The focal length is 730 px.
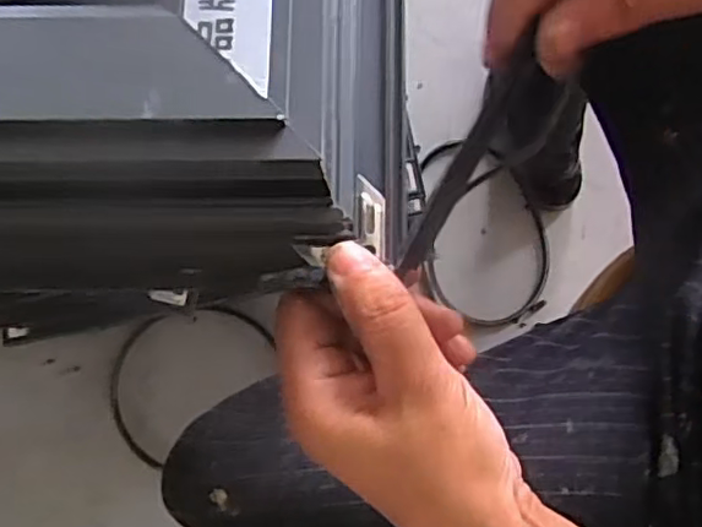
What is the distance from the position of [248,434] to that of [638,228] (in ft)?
1.033

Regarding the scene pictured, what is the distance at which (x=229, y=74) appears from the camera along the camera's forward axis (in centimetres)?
20.7

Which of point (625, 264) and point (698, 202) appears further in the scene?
point (625, 264)

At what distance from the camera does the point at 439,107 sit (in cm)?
103.6

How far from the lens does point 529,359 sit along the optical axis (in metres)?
0.515

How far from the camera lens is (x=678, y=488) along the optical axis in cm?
43.5

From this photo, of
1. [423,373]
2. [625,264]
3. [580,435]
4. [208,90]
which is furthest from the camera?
[625,264]

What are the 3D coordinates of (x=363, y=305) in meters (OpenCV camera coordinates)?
(0.004, 0.014, 0.246)

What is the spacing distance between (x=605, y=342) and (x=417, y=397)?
12.27 inches

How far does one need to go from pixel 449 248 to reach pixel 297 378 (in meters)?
0.745

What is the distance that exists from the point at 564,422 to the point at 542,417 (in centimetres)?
1.5

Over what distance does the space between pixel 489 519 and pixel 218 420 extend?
31.3 cm

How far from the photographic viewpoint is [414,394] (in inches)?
9.45

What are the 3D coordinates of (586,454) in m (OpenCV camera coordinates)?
(0.153, 0.124, 0.461)

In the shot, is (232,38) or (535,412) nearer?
(232,38)

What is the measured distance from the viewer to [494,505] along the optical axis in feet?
0.794

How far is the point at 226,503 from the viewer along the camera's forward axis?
0.484 metres

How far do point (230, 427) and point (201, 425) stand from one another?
2.4cm

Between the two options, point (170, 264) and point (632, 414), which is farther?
point (632, 414)

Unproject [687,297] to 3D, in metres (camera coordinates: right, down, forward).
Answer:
(0.224, 0.022, 0.470)

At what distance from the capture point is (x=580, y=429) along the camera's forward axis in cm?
47.1

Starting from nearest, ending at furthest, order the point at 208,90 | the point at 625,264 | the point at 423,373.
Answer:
the point at 208,90
the point at 423,373
the point at 625,264

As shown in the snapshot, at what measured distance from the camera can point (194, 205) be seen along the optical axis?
0.824 ft
